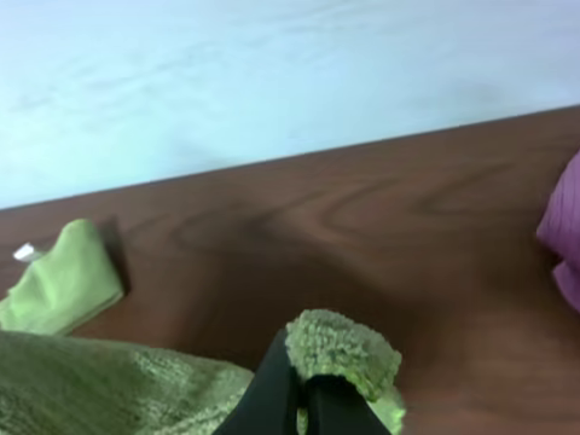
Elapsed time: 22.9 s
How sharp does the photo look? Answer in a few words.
Somewhat soft and blurry
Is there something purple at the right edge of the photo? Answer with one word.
Yes
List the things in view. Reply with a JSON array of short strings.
["dark gripper jaws", "green cloth held by the gripper", "folded light green cloth", "purple cloth", "dark brown wood-grain surface", "pale blue-white surface"]
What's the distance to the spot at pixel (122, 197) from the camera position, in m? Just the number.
0.600
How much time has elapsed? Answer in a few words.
22.9 s
